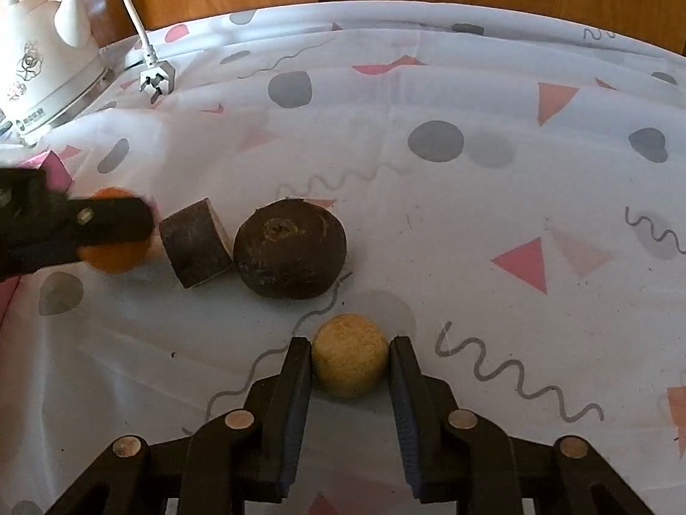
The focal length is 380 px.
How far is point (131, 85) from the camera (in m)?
0.326
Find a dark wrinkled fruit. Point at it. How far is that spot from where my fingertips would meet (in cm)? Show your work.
Where the fingertips would meet: at (352, 351), depth ≈ 12.9 cm
Dark wrinkled fruit: at (291, 247), depth ≈ 13.3 cm
Forward = object depth - fingertip depth = 13.3 - 12.9 = 0.4 cm
Right of the fingertips ≈ -2.2 cm
Down from the fingertips ≈ -3.7 cm
Total distance = sqrt(forward^2 + right^2 + down^2) = sqrt(0.4^2 + (-2.2)^2 + (-3.7)^2) = 4.3 cm
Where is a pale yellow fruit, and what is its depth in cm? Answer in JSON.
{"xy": [349, 344], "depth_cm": 11.0}
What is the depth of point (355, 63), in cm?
25.6
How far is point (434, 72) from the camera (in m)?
0.196
